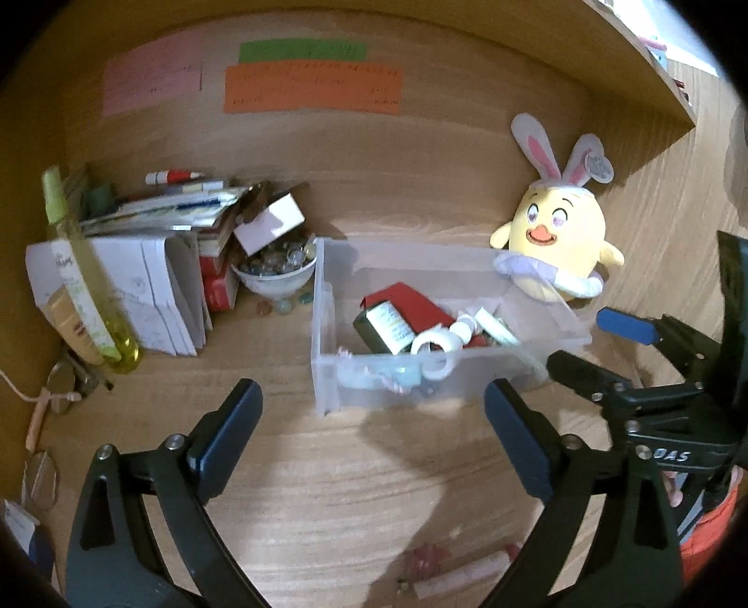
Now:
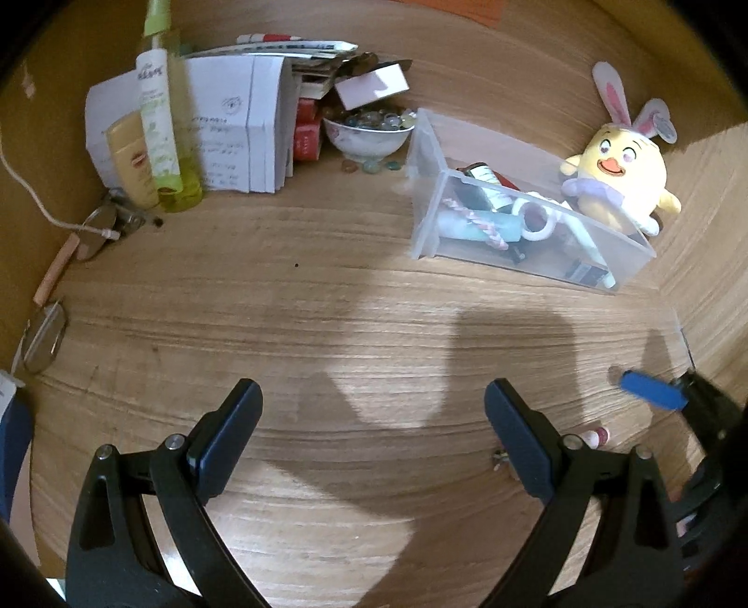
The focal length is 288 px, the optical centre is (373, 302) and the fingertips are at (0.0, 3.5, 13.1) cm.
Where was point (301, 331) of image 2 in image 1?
[229, 497]
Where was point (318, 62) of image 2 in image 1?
[200, 228]
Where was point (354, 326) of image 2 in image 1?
[270, 492]
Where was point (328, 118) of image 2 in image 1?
[235, 265]
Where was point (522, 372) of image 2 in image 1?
[428, 509]
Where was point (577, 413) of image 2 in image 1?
[493, 531]
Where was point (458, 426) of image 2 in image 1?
[362, 564]
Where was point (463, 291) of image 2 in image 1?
[367, 442]
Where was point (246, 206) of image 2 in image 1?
[176, 369]
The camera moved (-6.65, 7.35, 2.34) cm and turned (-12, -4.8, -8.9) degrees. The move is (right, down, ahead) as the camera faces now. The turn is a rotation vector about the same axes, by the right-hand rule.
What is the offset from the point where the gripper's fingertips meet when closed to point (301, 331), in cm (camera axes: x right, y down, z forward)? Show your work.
Match in image 1: (229, 497)
Lens distortion: too large to triangulate
Depth by eye ~ 16.7 cm
Right of the camera = (x - centre x) * depth / focal length = (301 - 373) * 16.7 / 288 = -4.2 cm
Down from the camera = (y - centre y) * depth / focal length = (331 - 302) * 16.7 / 288 = 1.7 cm
From the fingertips = (right, down, depth) - fingertips = (-4.2, 1.7, 16.7) - (0.0, 3.5, 13.1) = (-4.2, -1.8, 3.6) cm
Between the fingers? no
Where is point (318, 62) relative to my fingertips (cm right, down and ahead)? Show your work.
Match in image 1: (200, 228)
Lens distortion: too large to triangulate
Depth by eye ~ 17.0 cm
Right of the camera ~ -4.5 cm
Down from the camera ~ -19.5 cm
From the fingertips = (right, down, depth) - fingertips = (-4.5, -19.5, 17.0) - (0.0, 3.5, 13.1) = (-4.5, -23.0, 3.9) cm
Between the fingers? no
